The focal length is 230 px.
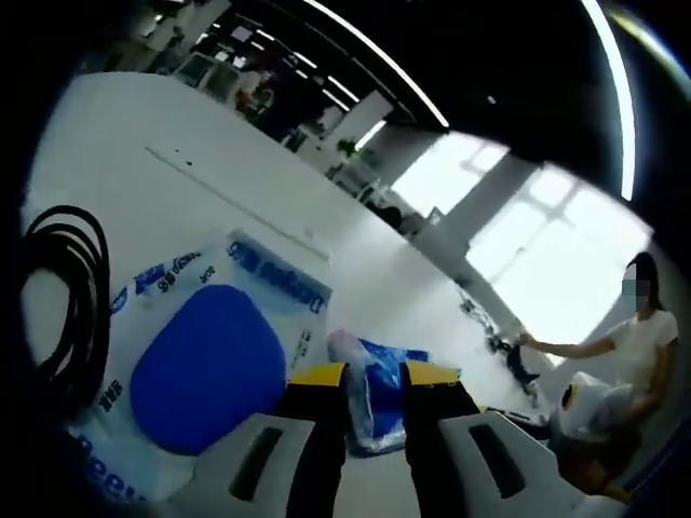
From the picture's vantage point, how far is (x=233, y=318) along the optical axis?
4.53 inches

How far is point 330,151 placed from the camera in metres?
2.747

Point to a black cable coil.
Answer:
[71, 301]

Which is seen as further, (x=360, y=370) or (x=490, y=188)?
(x=490, y=188)

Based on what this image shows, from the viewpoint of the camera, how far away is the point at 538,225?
1.932 m

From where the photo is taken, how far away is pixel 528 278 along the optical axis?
6.029 feet

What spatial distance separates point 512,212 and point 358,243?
2.495 m

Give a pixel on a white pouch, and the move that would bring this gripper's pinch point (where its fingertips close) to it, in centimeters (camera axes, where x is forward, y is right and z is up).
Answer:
(283,283), offset (4.5, -6.4, 3.6)

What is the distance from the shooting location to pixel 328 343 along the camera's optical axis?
0.161 metres

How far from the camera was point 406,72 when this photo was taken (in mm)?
2753

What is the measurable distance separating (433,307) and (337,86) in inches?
232.21

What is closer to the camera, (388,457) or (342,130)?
(388,457)

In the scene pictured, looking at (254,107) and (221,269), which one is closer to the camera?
(221,269)

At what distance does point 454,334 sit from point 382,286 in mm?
228

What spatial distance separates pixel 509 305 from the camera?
6.215ft

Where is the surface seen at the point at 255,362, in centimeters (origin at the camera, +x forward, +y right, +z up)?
(10.6, -6.2, -5.3)

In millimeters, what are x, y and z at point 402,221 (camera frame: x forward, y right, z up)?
(2819, 419, 543)

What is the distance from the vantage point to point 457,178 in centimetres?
312.1

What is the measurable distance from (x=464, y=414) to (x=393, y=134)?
6180mm
